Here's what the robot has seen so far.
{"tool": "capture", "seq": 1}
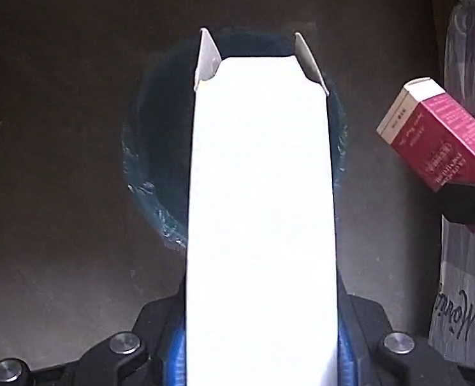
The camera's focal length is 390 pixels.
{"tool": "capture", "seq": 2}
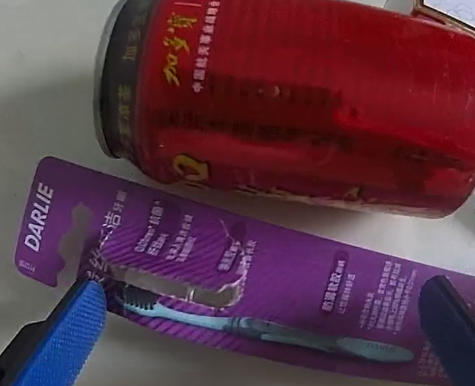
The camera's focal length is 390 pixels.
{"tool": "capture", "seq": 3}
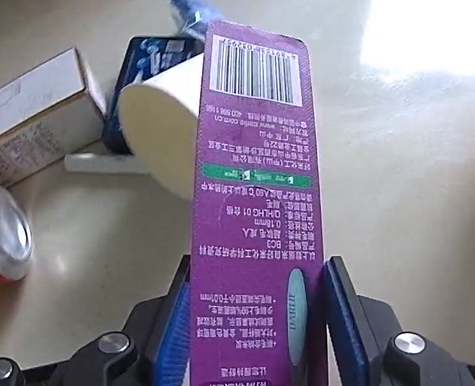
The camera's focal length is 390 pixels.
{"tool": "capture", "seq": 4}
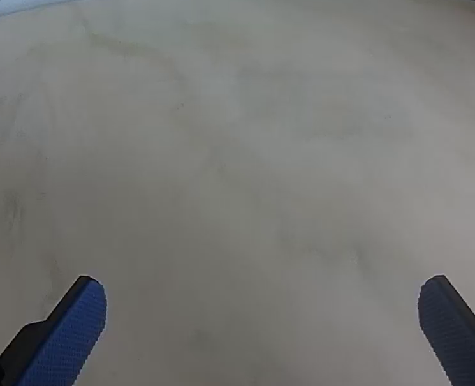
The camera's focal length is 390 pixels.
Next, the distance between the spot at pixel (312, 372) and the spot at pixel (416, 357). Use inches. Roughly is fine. 3 inches
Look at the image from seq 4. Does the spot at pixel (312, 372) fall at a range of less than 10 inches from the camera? Yes
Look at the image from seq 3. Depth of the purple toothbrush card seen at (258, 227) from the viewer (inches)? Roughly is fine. 4 inches
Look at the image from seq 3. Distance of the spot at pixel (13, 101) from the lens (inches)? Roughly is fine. 9 inches
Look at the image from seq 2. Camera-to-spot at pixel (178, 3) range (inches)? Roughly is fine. 3 inches
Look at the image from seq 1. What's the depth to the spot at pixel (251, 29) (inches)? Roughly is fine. 26 inches
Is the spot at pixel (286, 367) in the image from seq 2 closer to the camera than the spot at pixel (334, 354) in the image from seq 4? Yes
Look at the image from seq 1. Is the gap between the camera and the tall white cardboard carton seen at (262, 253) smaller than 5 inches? Yes
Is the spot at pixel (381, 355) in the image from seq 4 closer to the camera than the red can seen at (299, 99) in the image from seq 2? No
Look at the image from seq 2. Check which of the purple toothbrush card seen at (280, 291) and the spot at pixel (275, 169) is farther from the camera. The purple toothbrush card seen at (280, 291)
